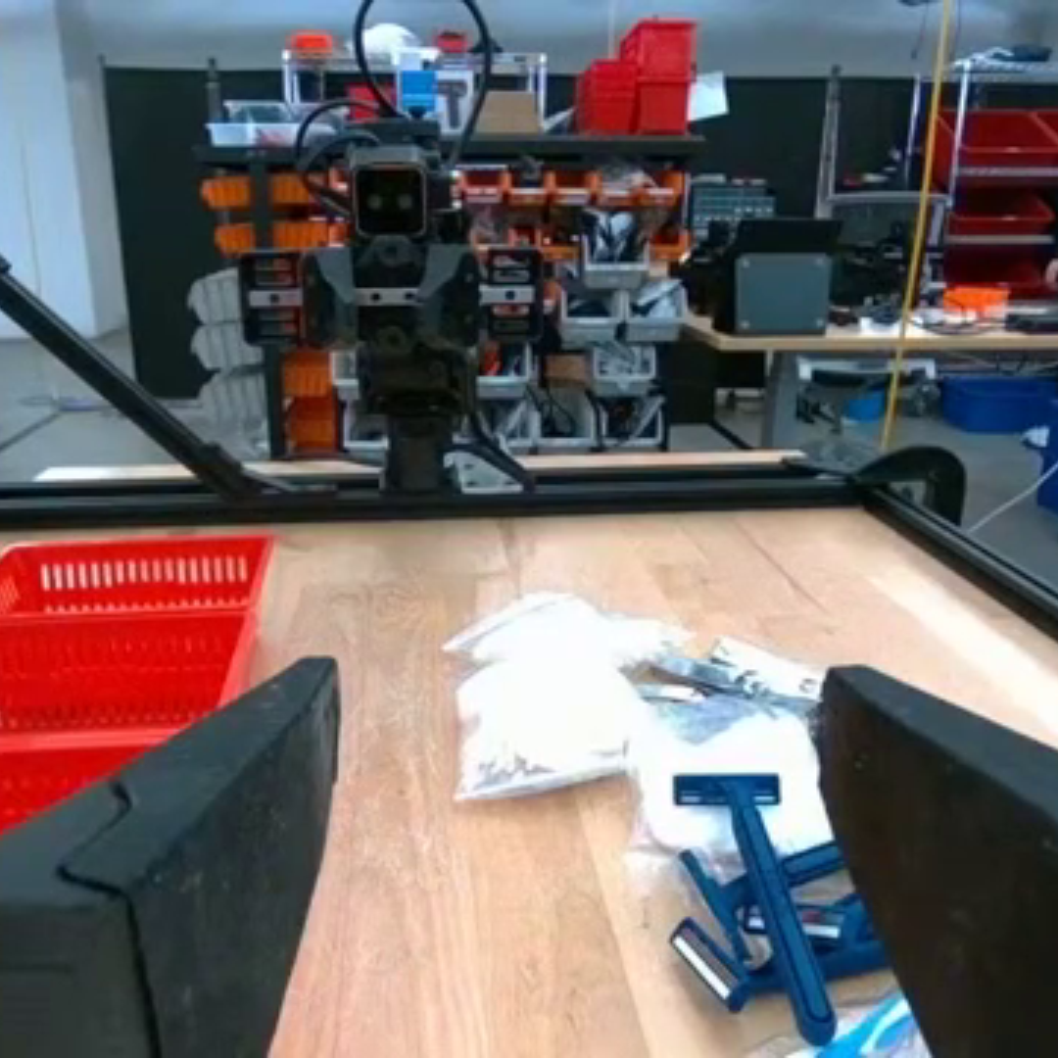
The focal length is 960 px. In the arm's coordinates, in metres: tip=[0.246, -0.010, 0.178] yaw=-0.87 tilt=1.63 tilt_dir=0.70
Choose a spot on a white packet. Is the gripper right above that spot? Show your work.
White packet: pixel (548, 706)
Spot straight below the gripper: below the picture
Error right in the picture ≈ 0.019 m
Error up in the picture ≈ 0.292 m
Picture right, in the arm's axes = (cos(yaw), sin(yaw)) = (cos(-0.87), sin(-0.87)) = (0.645, -0.764)
Picture up, in the arm's axes = (-sin(yaw), cos(yaw)) = (0.764, 0.645)
Move = error right × picture right + error up × picture up = 0.019 × (0.645, -0.764) + 0.292 × (0.764, 0.645) = (0.235, 0.174) m
New position = tip + move = (0.246, -0.010) + (0.235, 0.174) = (0.481, 0.164) m
Length of the move = √(0.235² + 0.174²) = 0.292 m
Lined up (within 0.02 m)? 0.292 ≥ 0.02, so no
